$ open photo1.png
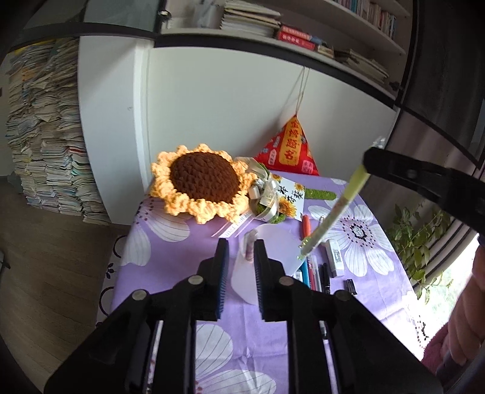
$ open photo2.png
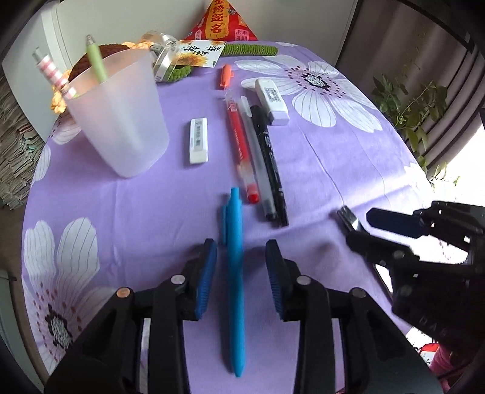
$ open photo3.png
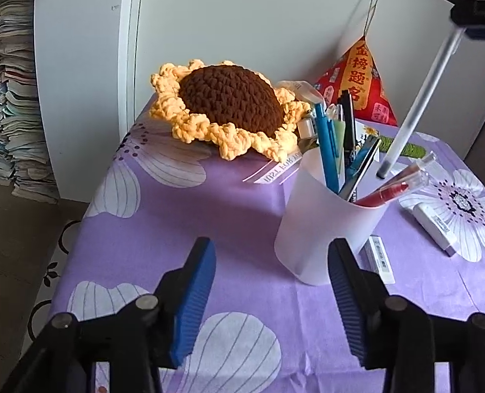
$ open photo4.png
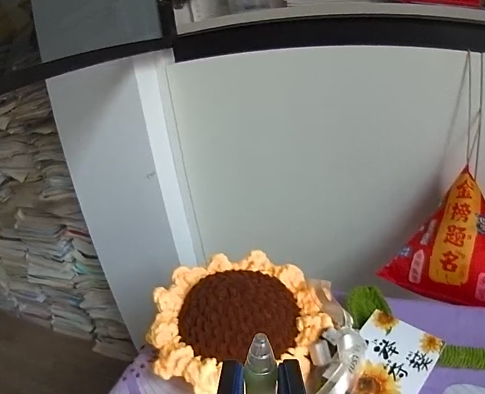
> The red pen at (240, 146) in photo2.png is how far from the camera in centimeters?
Approx. 16.6 centimetres.
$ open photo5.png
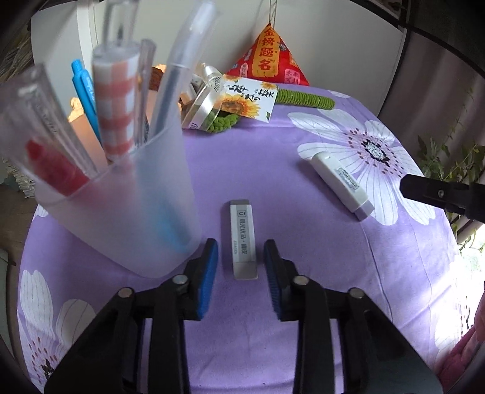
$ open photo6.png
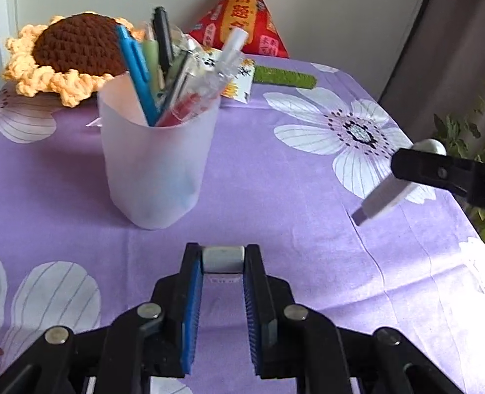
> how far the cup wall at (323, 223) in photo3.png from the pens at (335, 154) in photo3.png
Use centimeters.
Approx. 5.4 centimetres.
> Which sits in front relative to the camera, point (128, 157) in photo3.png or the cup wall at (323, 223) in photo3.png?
The cup wall at (323, 223) in photo3.png.
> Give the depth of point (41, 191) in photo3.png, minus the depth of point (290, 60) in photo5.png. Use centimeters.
53.2 centimetres.
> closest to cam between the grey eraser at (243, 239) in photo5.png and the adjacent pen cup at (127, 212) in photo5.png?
The adjacent pen cup.
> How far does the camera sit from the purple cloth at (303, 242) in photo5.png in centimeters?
Approx. 13.4 centimetres.
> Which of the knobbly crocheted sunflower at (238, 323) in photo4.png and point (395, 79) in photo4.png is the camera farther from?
Point (395, 79) in photo4.png.
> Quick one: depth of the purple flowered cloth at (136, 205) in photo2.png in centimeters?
Approx. 13.7 centimetres.
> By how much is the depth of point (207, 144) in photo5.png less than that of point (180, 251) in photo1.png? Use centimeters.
8.2 centimetres.
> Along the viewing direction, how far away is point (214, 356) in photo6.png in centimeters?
Approx. 16.8 centimetres.
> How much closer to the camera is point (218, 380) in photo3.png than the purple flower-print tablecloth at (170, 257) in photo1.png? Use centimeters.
9.4 centimetres.
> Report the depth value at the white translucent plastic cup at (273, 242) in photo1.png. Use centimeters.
Approx. 20.8 centimetres.
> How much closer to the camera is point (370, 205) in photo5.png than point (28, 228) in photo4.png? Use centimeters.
93.0 centimetres.
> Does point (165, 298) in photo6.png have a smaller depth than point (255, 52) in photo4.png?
Yep.
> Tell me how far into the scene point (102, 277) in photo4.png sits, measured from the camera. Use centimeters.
Approx. 102.7 centimetres.
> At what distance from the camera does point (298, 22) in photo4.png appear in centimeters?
Approx. 57.0 centimetres.
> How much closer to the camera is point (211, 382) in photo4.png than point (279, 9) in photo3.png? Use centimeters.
22.0 centimetres.
